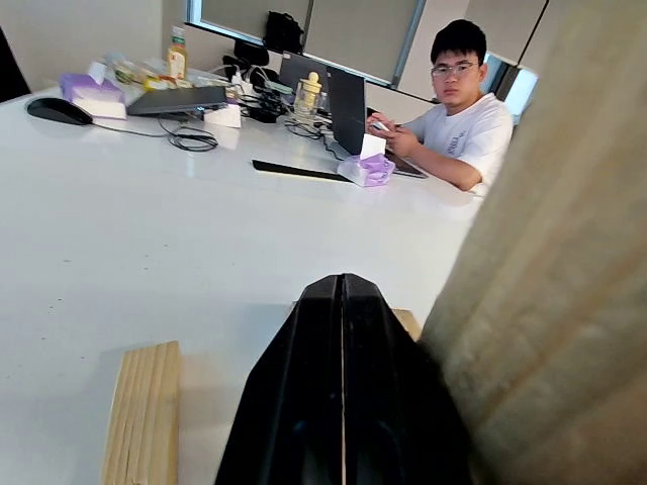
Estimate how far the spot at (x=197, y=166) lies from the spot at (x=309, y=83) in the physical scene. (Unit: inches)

30.7 in.

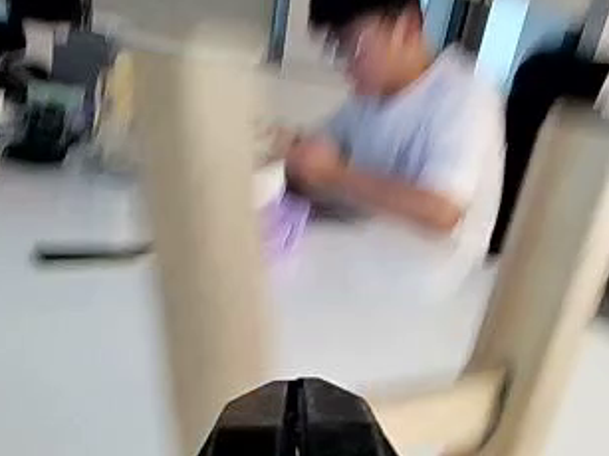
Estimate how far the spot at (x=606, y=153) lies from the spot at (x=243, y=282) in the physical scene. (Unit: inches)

5.9 in.

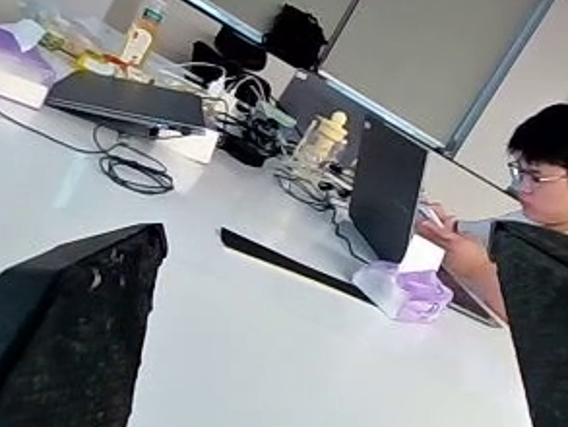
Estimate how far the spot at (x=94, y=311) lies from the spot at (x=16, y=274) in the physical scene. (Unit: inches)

0.4 in.

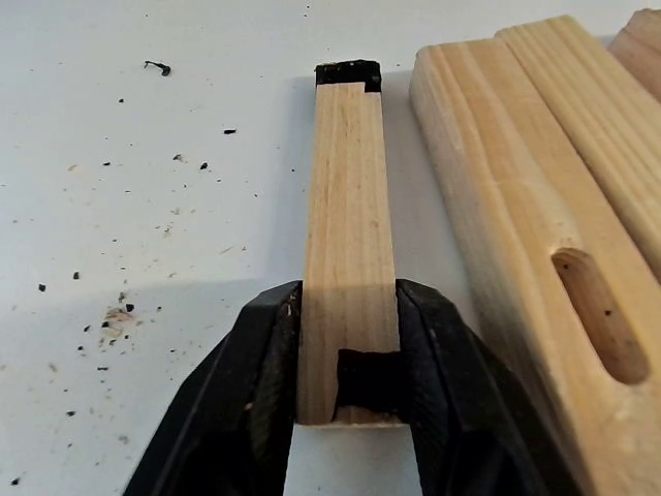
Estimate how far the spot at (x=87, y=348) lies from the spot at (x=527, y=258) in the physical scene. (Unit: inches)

5.4 in.

